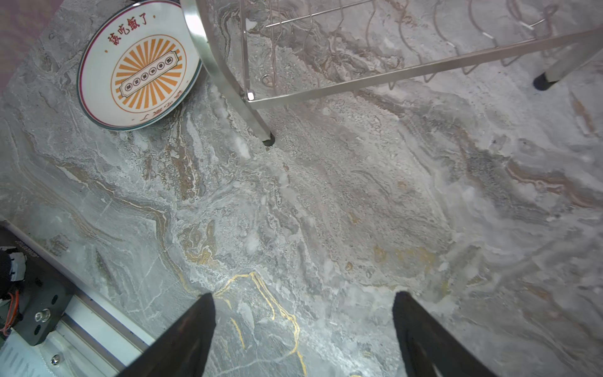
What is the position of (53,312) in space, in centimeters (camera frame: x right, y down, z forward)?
(-29.8, 14.3, 25.4)

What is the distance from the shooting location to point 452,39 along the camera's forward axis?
0.26 m

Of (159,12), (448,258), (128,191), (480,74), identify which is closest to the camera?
(448,258)

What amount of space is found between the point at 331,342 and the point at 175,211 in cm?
23.0

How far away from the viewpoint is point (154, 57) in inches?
12.50

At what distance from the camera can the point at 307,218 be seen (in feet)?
0.79

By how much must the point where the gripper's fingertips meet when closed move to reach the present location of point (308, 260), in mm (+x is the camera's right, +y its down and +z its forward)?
(7, 26, 136)

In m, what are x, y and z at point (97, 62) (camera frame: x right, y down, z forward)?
(-0.305, -0.170, 0.315)

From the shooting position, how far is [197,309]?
0.277 feet

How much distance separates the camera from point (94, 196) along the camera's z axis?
29.2 cm

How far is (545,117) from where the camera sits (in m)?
0.22

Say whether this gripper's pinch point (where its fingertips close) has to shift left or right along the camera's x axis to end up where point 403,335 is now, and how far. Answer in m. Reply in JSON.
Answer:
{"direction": "right", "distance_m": 0.043}

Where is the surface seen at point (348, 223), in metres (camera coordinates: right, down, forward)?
(0.052, 0.039, 0.233)

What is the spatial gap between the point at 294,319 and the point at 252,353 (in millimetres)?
55

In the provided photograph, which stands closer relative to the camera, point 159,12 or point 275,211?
point 275,211

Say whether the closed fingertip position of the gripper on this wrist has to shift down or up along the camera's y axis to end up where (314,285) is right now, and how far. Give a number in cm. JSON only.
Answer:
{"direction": "down", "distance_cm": 4.9}

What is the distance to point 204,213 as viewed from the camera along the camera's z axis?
0.26m

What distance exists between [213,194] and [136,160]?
0.425 feet

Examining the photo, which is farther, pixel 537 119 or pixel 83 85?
pixel 83 85

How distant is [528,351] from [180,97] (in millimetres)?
449

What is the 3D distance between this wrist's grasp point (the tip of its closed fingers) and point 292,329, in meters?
0.15

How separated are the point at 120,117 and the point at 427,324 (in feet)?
1.29

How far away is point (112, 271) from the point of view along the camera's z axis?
264mm

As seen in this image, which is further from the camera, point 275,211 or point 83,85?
point 83,85

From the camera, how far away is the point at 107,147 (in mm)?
305

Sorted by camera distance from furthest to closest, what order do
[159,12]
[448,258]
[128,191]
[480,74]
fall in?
[159,12] > [128,191] > [480,74] > [448,258]

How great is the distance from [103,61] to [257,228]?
0.34 metres
